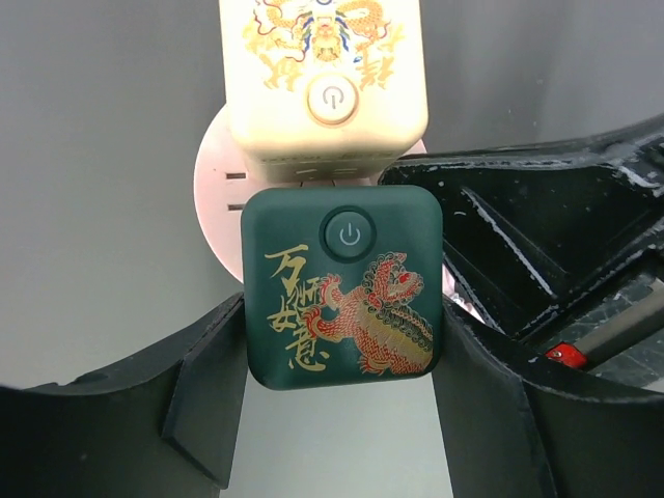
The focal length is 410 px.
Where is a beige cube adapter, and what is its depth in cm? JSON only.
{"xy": [326, 85], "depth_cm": 10.4}
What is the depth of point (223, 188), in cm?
18.0
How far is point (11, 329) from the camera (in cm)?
21.5
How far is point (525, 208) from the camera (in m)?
0.128
